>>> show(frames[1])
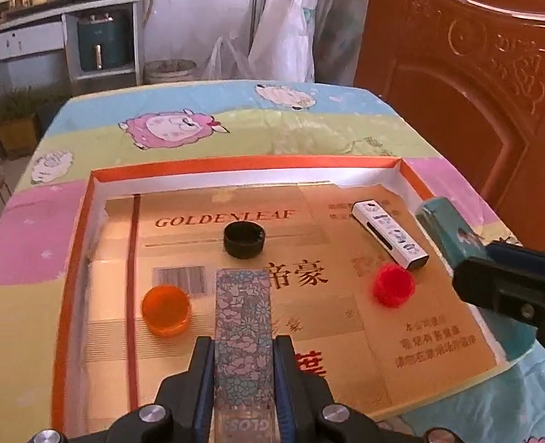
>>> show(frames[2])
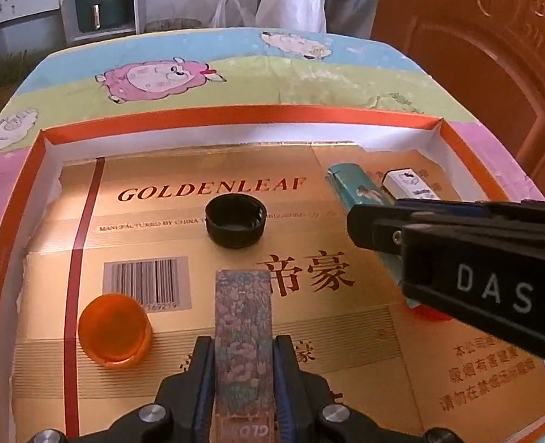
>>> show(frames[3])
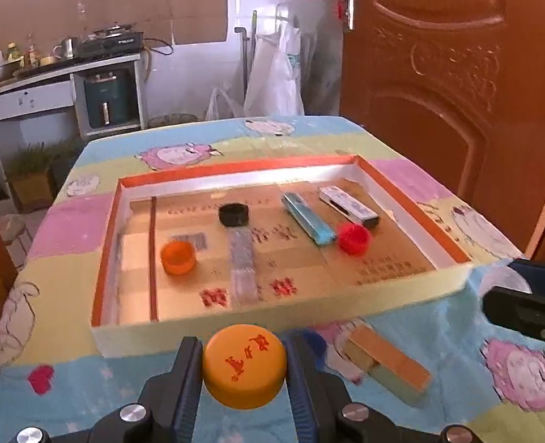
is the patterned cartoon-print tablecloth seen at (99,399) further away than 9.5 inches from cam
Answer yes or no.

No

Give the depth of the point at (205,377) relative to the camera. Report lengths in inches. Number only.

4.1

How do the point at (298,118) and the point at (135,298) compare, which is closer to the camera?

point at (135,298)

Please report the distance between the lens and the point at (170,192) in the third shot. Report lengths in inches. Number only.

15.6

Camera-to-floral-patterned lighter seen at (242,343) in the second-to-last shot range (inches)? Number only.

4.3

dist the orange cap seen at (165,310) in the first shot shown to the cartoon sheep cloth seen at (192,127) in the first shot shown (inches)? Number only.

10.9

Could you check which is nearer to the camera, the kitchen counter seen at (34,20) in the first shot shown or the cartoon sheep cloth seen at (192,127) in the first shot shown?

cartoon sheep cloth

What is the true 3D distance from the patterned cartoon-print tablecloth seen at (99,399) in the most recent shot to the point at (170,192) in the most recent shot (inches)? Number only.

10.3

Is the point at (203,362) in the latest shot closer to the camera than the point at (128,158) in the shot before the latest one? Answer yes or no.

Yes

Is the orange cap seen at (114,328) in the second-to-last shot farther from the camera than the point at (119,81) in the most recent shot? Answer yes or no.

No

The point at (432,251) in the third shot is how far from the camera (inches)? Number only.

12.3

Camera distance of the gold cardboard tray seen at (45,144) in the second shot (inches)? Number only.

7.5

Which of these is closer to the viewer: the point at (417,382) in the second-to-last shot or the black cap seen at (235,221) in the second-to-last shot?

point at (417,382) in the second-to-last shot

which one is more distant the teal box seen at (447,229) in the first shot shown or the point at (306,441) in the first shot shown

teal box seen at (447,229) in the first shot shown

